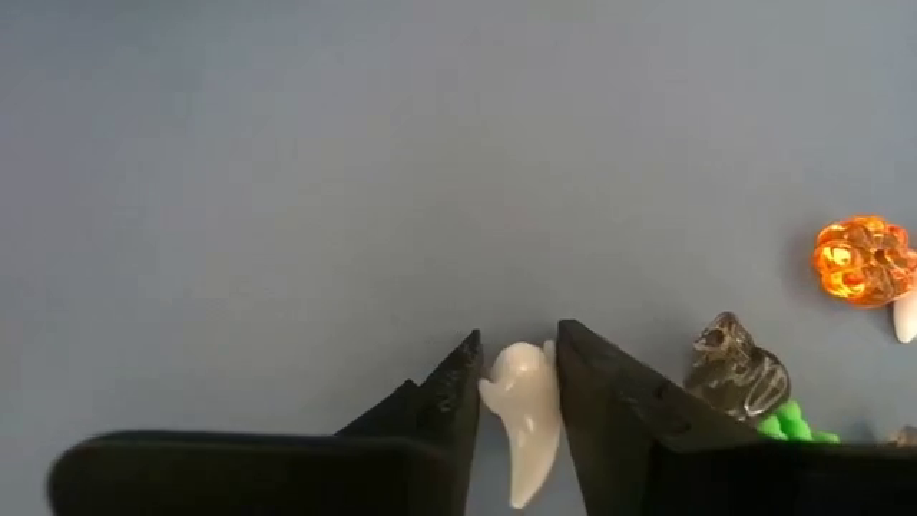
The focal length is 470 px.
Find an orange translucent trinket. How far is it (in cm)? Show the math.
Location: (864, 258)
Edge pixels: (864, 217), (864, 306)
Size in the image = 306 - 217 = 89 px
Actual size ≈ 2.3 cm
Distance from the camera = focal length * actual size / size in the image = 470 * 2.3 / 89 = 12.1 cm
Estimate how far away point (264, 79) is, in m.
0.111
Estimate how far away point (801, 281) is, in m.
0.122
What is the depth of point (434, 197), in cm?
11.2
